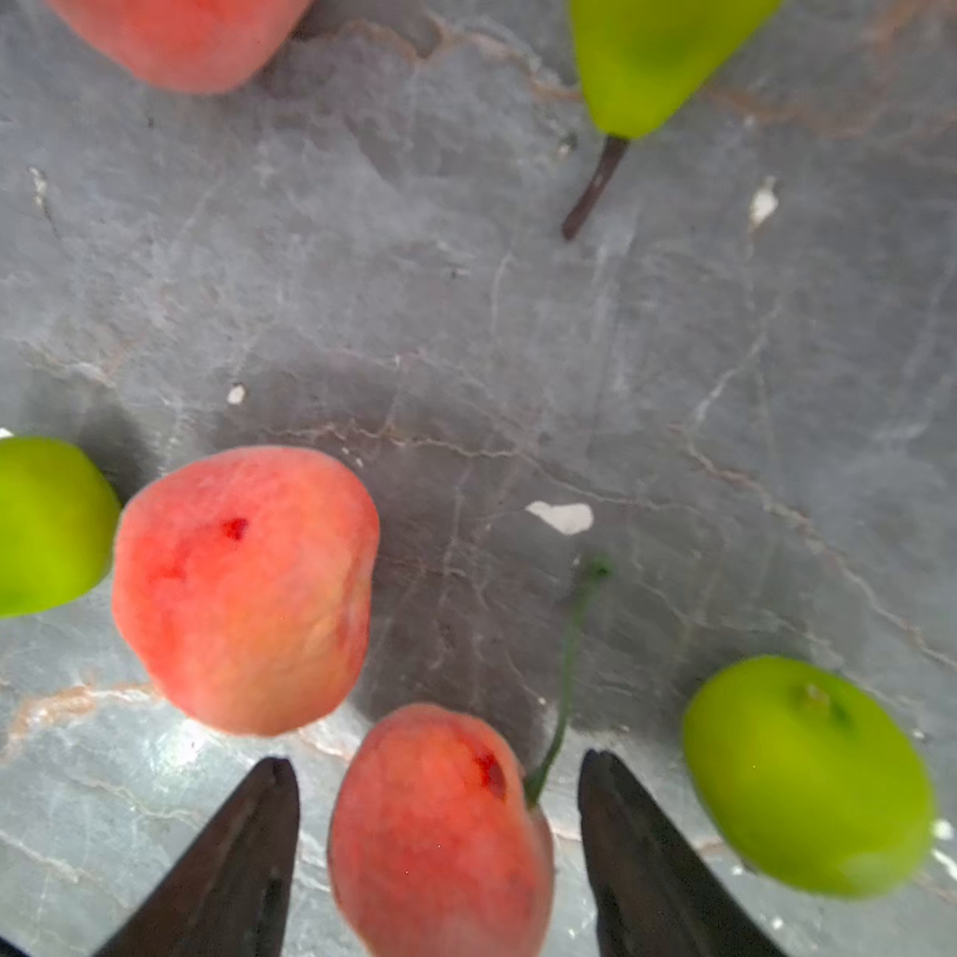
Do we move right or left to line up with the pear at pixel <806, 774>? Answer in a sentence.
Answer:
The side of the gripper that the pear at pixel <806, 774> is on is the right.
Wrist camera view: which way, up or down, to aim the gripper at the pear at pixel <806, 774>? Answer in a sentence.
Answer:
Judging by the wrist camera, the tool tip reaches alignment with the pear at pixel <806, 774> by moving up.
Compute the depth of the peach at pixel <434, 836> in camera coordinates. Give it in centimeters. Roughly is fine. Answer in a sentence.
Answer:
Along the camera's viewing axis, the peach at pixel <434, 836> is 7 centimetres out.
